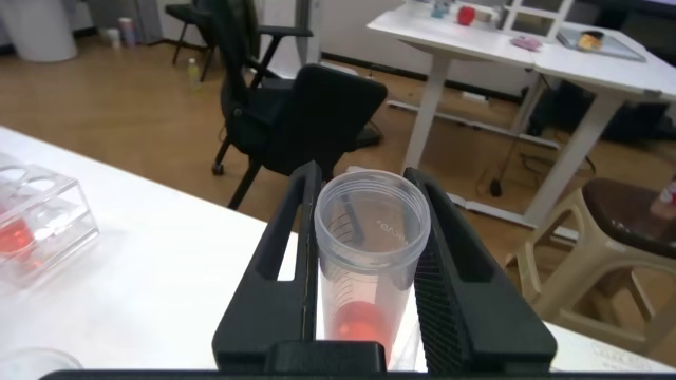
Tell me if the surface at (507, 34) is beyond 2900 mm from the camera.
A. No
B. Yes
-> A
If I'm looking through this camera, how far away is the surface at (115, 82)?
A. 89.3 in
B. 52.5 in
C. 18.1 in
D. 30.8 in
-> A
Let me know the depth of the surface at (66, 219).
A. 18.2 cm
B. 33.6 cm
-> B
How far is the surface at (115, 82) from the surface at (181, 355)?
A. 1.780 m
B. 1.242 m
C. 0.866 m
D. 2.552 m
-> D
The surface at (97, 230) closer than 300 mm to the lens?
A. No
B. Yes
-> A
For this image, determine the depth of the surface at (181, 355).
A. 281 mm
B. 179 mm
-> A
